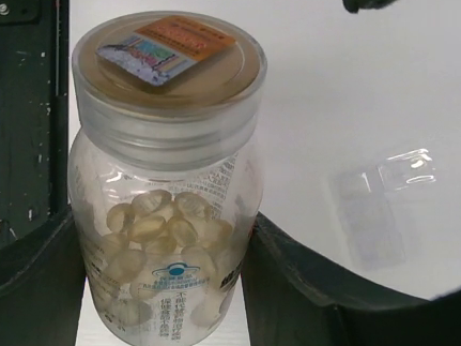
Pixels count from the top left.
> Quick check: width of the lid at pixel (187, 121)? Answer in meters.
0.036 meters
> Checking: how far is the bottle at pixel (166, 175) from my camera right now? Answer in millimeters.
87 millimeters
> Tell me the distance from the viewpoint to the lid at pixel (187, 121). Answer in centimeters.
7.7 centimeters
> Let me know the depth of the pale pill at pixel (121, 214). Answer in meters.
0.097 meters
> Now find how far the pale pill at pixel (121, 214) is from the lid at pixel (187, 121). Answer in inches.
1.2 inches
